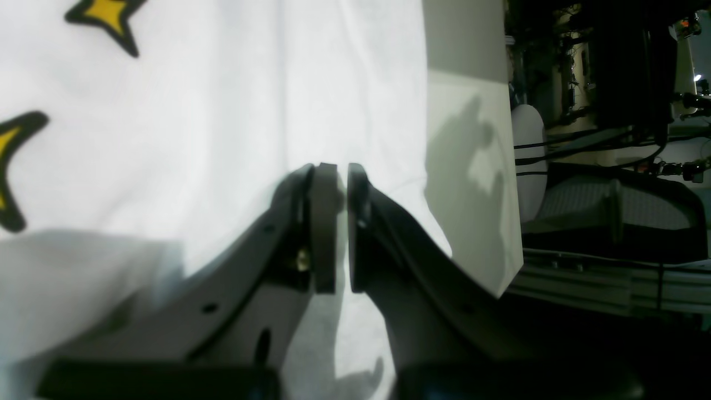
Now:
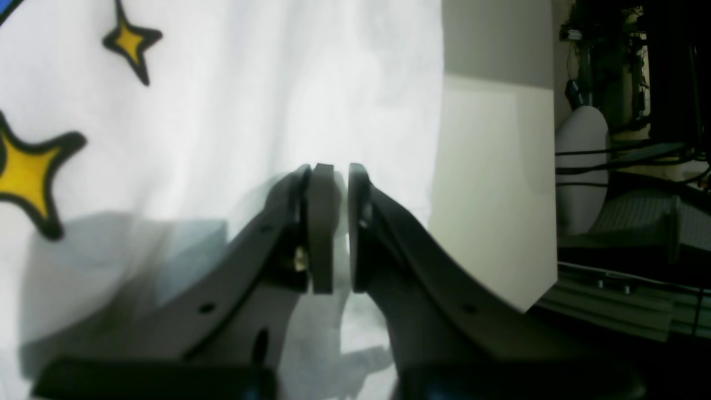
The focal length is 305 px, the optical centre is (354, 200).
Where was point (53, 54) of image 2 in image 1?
out of view
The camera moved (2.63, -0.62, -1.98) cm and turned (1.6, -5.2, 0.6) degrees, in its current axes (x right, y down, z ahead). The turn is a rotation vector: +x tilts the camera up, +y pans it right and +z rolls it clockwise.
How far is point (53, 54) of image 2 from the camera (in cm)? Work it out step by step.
In image 1: out of view, so can't triangulate
Depth by eye ≈ 8.8 cm
